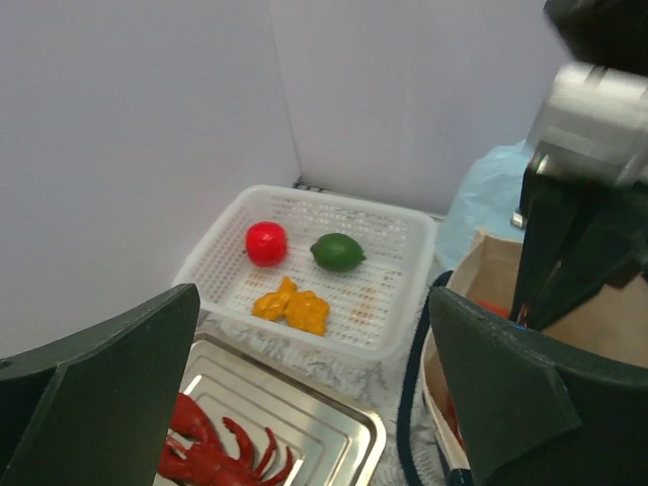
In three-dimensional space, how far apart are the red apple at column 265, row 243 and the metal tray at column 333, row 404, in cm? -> Around 27.6 cm, point to point.
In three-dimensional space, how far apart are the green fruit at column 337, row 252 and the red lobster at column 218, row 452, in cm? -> Around 33.1 cm, point to point.
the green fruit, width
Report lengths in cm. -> 7.7 cm
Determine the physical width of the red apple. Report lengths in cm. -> My estimate is 7.2 cm.
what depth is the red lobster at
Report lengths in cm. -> 48.8 cm.
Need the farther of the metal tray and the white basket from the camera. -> Probably the white basket.
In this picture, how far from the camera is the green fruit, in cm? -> That's 64.6 cm.
